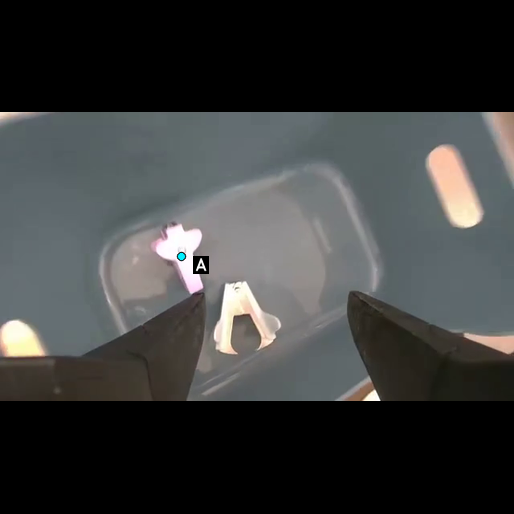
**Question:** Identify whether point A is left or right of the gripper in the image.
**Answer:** Left

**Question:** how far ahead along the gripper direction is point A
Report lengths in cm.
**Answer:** 7.8 cm

